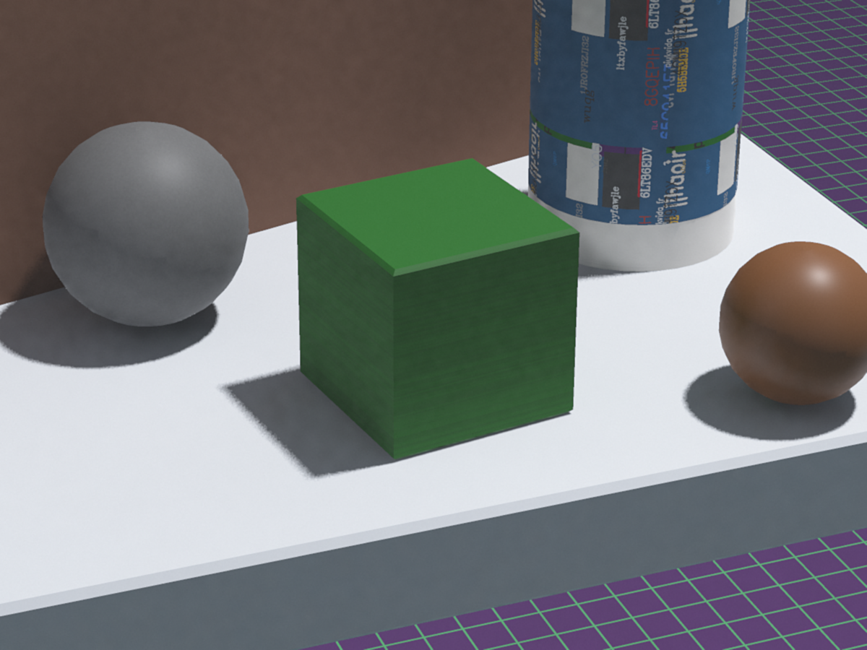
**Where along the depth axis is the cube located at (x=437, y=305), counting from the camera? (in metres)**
I'd say 0.577m.

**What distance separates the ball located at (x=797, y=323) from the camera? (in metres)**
It's roughly 0.592m from the lens.

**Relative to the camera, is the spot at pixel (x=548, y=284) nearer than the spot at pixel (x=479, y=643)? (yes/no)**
yes

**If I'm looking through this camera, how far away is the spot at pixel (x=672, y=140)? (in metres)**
It's about 0.672m away.

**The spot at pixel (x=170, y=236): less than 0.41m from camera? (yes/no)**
no

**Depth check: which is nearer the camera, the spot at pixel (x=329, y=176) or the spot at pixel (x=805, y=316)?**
The spot at pixel (x=805, y=316) is closer.

